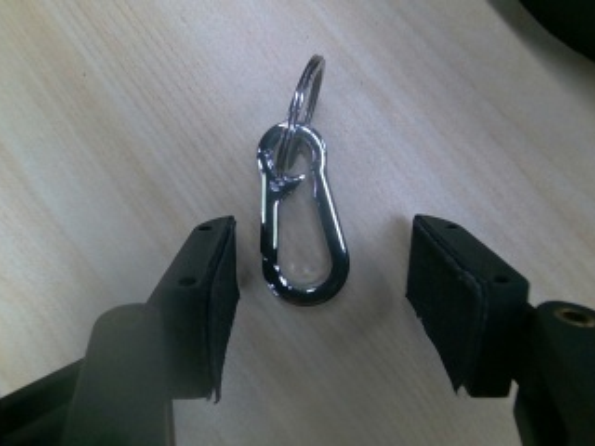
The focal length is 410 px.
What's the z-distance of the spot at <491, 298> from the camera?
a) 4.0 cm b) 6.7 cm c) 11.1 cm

b) 6.7 cm

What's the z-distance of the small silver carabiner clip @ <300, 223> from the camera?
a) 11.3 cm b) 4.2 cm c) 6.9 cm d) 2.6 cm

a) 11.3 cm

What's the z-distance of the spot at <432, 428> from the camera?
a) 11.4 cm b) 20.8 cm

a) 11.4 cm

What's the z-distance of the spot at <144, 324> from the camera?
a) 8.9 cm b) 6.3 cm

b) 6.3 cm

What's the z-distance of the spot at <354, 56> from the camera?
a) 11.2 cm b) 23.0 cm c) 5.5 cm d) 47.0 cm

a) 11.2 cm

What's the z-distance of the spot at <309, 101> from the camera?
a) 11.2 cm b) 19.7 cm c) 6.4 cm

a) 11.2 cm

